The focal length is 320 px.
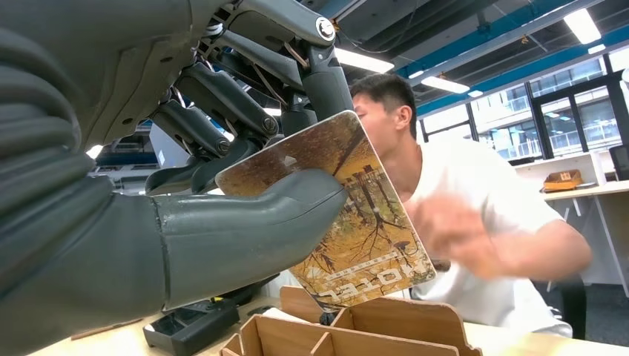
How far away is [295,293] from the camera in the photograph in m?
0.284
